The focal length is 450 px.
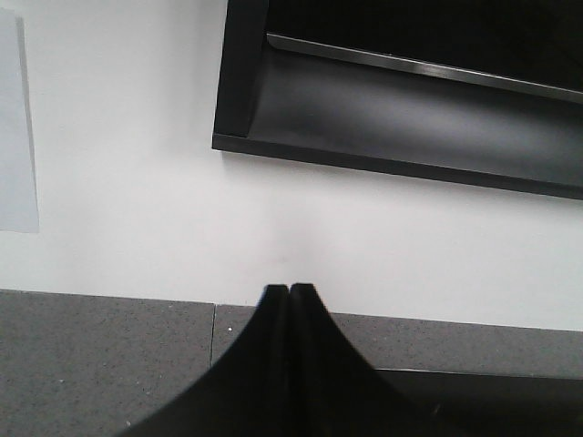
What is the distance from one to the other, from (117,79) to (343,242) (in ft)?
1.189

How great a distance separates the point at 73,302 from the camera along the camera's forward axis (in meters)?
0.650

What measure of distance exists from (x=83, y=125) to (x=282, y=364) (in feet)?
1.688

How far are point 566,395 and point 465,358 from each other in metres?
0.145

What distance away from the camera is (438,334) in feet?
2.413

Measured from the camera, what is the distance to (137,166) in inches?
21.84

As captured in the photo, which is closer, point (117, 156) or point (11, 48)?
point (11, 48)

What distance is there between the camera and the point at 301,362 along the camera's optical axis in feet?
0.278

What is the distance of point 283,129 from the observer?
0.487 metres

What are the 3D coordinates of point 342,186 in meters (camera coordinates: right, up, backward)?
(0.061, 0.029, -0.603)

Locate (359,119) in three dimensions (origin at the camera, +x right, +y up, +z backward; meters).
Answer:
(0.068, 0.097, -0.499)

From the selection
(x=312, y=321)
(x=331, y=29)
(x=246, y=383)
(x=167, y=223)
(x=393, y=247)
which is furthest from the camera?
(x=393, y=247)

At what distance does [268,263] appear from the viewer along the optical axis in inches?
26.14

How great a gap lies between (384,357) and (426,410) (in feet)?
0.303

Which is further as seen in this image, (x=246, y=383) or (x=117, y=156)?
(x=117, y=156)

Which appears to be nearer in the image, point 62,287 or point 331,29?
point 331,29

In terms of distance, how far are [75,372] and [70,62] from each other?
1.226 ft

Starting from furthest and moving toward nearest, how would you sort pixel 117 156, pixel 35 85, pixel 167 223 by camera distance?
pixel 167 223 → pixel 117 156 → pixel 35 85

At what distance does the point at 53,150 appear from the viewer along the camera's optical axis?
20.94 inches

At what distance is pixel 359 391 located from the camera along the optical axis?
7.1 cm

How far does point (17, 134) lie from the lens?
0.511 metres

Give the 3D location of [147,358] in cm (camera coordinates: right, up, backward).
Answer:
(-20.0, -20.0, -60.5)

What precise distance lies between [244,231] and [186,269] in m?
0.108
